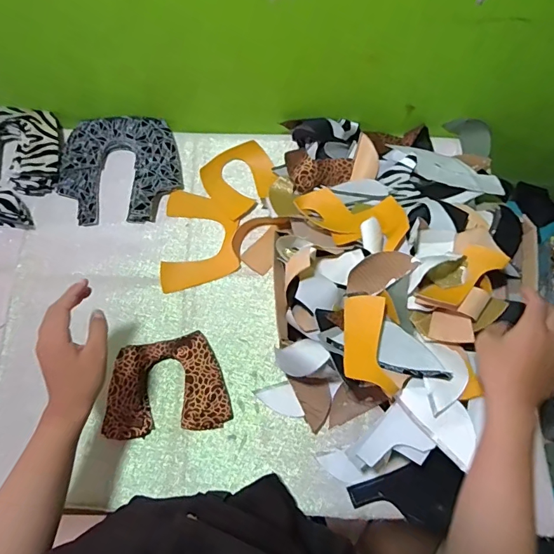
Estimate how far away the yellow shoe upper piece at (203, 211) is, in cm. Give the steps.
Edge pixels: (181, 190), (181, 291)
Physical span ≈ 16.0 cm
Apparent span = 291 − 190 = 101 px
Focal length ≈ 440 px
Distance = focal length × physical span ÷ apparent span = 440 × 16.0 ÷ 101 = 69.7 cm
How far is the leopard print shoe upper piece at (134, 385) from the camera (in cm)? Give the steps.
Edge pixels: (106, 396), (230, 397)
Physical span ≈ 17.2 cm
Apparent span = √((230 − 106)² + (397 − 396)²) = 124 px
Distance = focal length × physical span ÷ apparent span = 440 × 17.2 ÷ 124 = 61.0 cm
